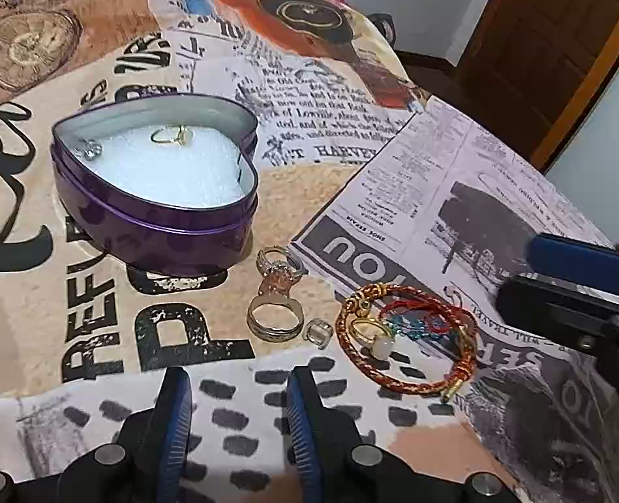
i need the depth for the heart-shaped tin located at x=154, y=184
In cm, please. Use a full sentence.
The picture puts the heart-shaped tin located at x=154, y=184 at a depth of 15.2 cm.
Compute the depth of the spot at pixel x=15, y=337 in camera coordinates. In cm, please. Use a full sentence.
The camera's distance to the spot at pixel x=15, y=337 comes out to 12.3 cm.
i need the depth for the spot at pixel x=431, y=366
In cm, please. Use a full sentence.
By my estimate, the spot at pixel x=431, y=366 is 15.4 cm from the camera.
what depth is the spot at pixel x=261, y=332 at
In cm, please. Use a full sentence.
The distance between the lens and the spot at pixel x=261, y=332 is 14.7 cm.
From this vantage point, how far off is the spot at pixel x=340, y=425 in cm? Use a full sentence.
By my estimate, the spot at pixel x=340, y=425 is 9.0 cm from the camera.
